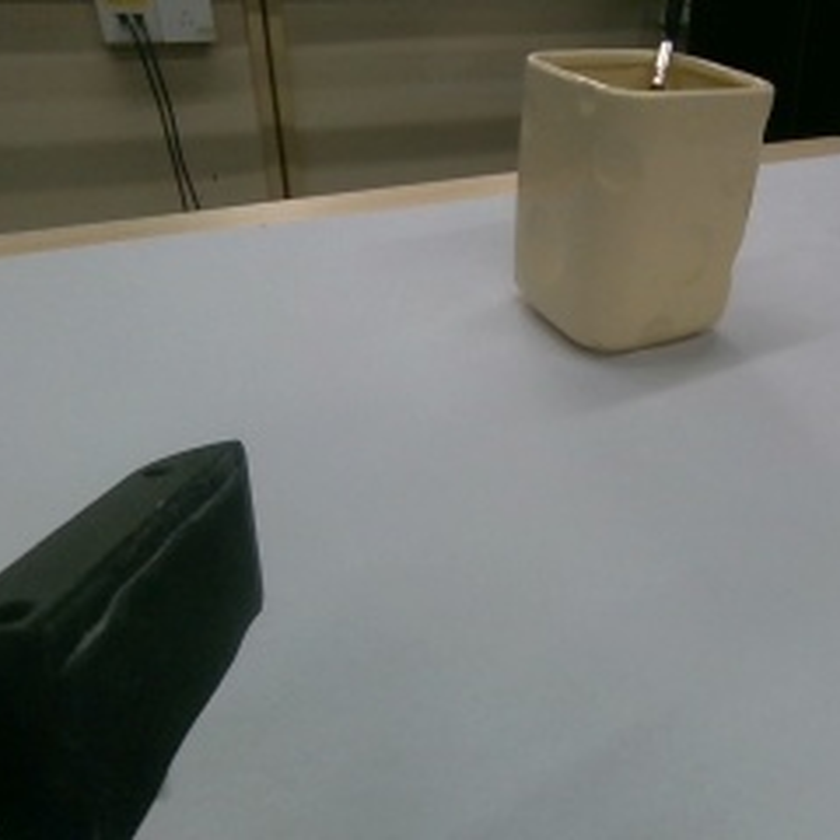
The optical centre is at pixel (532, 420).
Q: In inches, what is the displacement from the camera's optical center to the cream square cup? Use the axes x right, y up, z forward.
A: (1.5, 3.3, 11.1)
